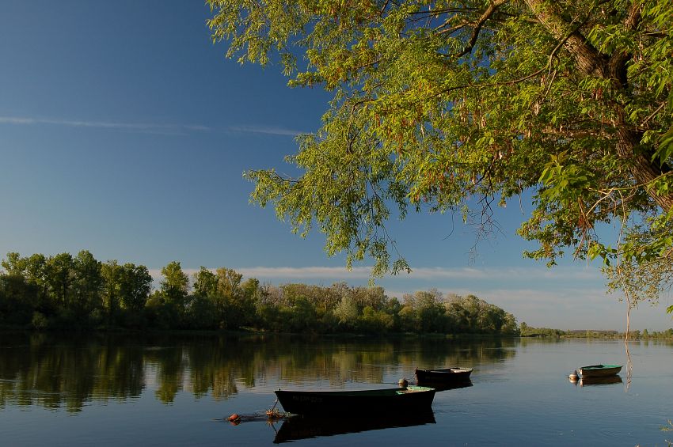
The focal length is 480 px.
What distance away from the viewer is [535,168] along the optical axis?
975 centimetres

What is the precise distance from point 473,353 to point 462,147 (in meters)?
70.0

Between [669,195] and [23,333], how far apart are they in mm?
85944

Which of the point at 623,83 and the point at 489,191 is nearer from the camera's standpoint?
the point at 623,83

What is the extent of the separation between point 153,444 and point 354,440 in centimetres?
810

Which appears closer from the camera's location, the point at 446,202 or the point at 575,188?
the point at 575,188

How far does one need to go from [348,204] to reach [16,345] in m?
56.2

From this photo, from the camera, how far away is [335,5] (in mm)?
10797

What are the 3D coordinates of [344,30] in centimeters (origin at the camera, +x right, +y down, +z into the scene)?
(21, -487, 1209)

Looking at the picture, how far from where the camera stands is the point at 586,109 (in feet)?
25.8

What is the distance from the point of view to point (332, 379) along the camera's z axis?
121ft

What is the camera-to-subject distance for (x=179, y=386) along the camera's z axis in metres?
31.3

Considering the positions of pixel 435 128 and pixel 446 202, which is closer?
pixel 435 128

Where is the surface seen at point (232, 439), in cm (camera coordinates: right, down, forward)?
(-419, 870, 1930)

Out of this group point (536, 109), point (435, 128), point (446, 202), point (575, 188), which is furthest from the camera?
point (446, 202)

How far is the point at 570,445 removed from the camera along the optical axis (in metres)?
20.4

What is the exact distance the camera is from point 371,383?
35.7 meters

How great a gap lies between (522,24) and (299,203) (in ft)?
22.1

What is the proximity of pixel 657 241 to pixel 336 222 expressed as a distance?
7298 millimetres

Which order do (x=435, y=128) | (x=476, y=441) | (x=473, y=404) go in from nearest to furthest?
1. (x=435, y=128)
2. (x=476, y=441)
3. (x=473, y=404)

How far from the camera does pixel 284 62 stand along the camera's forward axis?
13.1m

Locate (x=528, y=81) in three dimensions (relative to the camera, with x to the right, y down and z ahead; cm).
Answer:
(354, -263, 885)

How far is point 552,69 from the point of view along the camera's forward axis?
865cm
